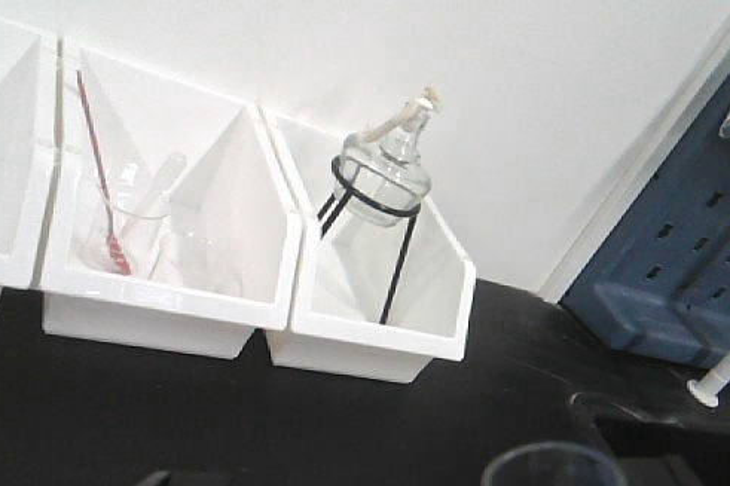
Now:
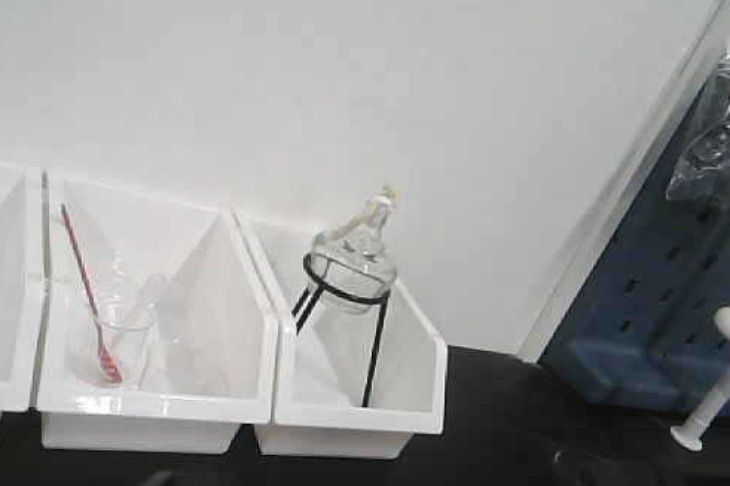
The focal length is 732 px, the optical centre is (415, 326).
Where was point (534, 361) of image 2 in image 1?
[555, 302]
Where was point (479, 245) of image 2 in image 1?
[513, 171]
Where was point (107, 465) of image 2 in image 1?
[111, 358]
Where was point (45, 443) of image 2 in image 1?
[45, 328]
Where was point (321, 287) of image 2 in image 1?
[349, 193]
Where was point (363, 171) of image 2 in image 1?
[401, 75]
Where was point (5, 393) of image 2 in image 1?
[6, 266]
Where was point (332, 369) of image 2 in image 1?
[349, 286]
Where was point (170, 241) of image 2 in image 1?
[189, 130]
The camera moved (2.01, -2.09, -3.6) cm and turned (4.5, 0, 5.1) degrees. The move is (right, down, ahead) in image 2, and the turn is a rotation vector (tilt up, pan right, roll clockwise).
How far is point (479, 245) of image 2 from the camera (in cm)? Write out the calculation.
Match in image 1: (513, 171)
Lens distortion: small
Corrected for the turn = (513, 171) rotated by (-4.5, 0, -5.1) degrees = (500, 222)
Shift in y = 222 - 245 = -23 px
Pixels from centre = 222 - 326 = -104 px
Depth = (focal length × move down - pixels from centre × move ahead) / shift = (732 × (-2.09) - (-104) × (-3.6)) / (-23) = (-1529.88 - 374.4) / (-23) = -1904.28 / (-23) = 82.8 cm
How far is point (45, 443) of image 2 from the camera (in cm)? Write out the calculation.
Match in image 1: (45, 328)
Lens distortion: small
Corrected for the turn = (45, 328) rotated by (-4.5, 0, -5.1) degrees = (47, 419)
Shift in y = 419 - 443 = -24 px
Pixels from centre = 419 - 326 = 93 px
Depth = (focal length × move down - pixels from centre × move ahead) / shift = (732 × (-2.09) - 93 × (-3.6)) / (-24) = (-1529.88 - (-334.8)) / (-24) = -1195.08 / (-24) = 49.8 cm
